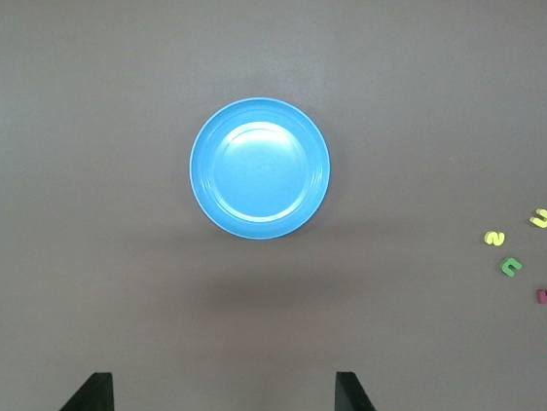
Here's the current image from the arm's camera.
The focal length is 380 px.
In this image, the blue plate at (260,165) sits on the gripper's right.
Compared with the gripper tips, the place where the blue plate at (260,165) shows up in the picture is higher.
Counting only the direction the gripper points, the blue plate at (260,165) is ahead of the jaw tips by 15 inches.
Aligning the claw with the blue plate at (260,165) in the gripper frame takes 1 inch to the right and 5 inches up.
